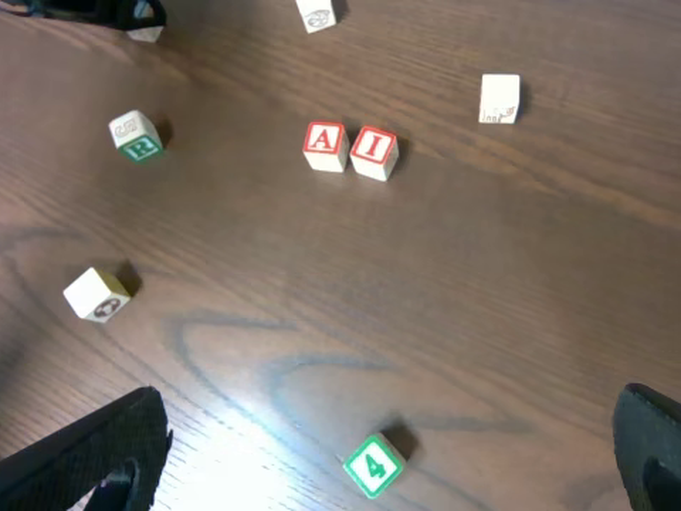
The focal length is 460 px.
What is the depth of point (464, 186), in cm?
38.8
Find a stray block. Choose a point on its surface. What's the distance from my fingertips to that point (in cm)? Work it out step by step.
Where the fingertips would meet: pixel (382, 422), depth: about 9.5 cm
Stray block: pixel (376, 151), depth: about 37.3 cm
Forward = object depth - fingertip depth = 37.3 - 9.5 = 27.8 cm
Right of the fingertips: about -0.5 cm
Down from the fingertips: about -11.7 cm
Straight-line distance = sqrt(forward^2 + right^2 + down^2) = sqrt(27.8^2 + (-0.5)^2 + (-11.7)^2) = 30.2 cm
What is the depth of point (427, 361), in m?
0.348
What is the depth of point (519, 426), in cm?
32.7
